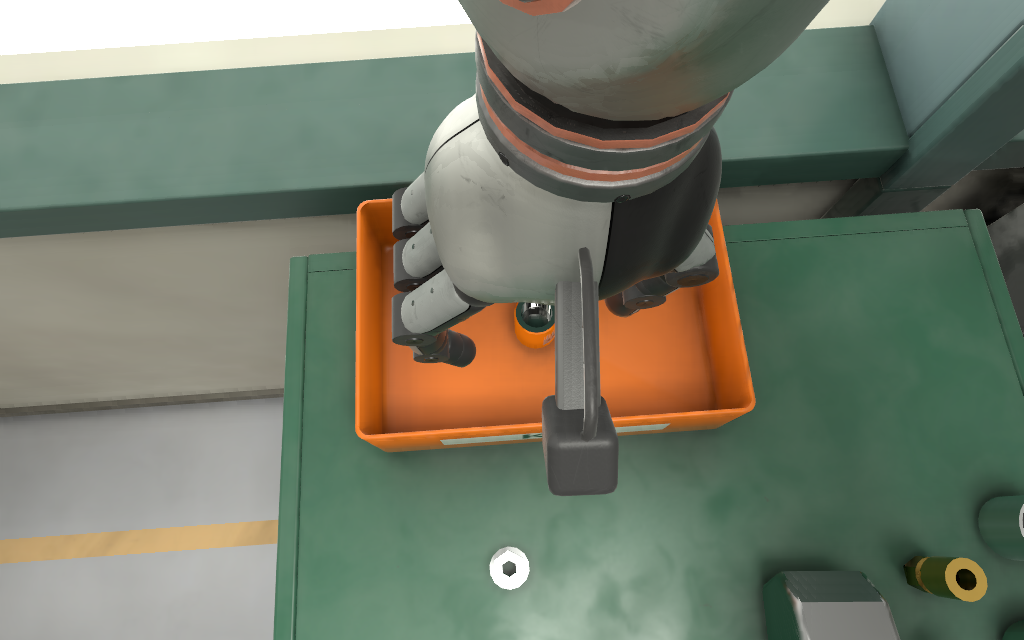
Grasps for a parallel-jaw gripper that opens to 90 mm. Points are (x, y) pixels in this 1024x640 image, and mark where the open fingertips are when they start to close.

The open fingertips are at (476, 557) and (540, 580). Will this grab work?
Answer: Yes

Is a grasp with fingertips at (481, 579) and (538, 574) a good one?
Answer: Yes

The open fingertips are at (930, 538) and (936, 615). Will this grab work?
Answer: Yes

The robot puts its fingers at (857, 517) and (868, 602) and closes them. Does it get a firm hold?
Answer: No

